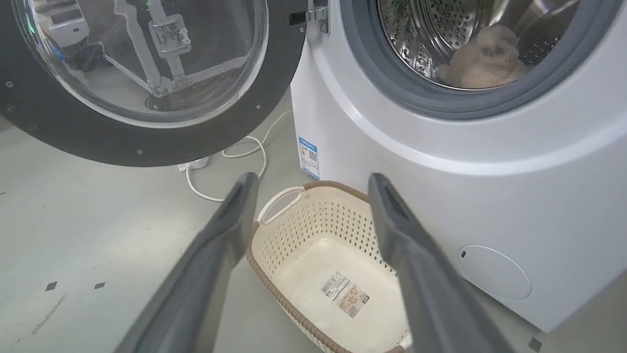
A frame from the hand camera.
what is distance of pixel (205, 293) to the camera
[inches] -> Looks like 2.6 in.
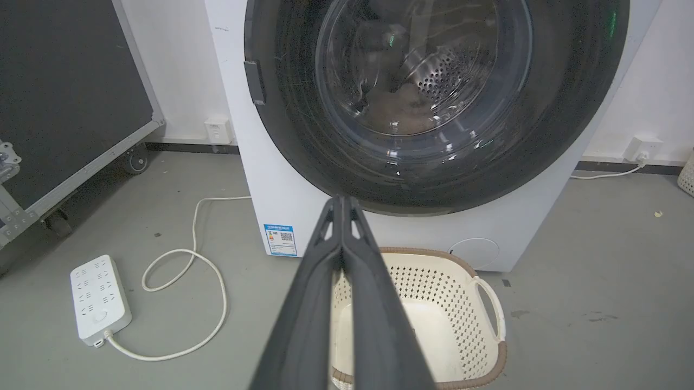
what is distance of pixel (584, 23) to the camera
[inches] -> Looks like 11.9 in.
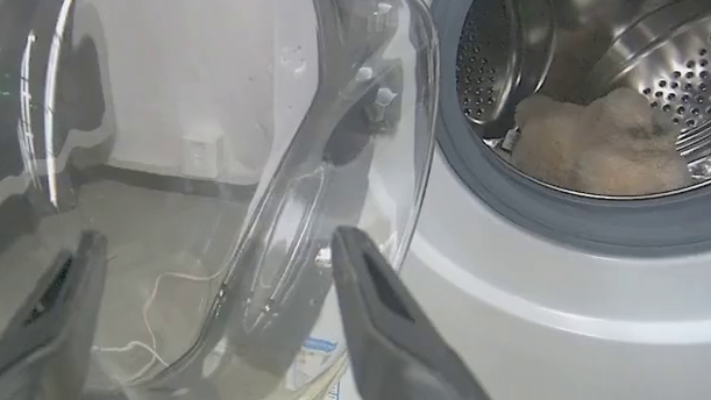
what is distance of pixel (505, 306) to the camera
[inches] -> Looks like 23.8 in.
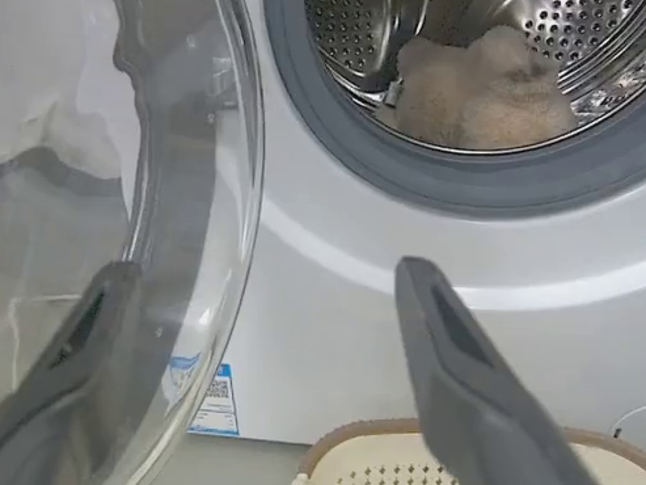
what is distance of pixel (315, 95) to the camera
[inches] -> Looks like 19.1 in.
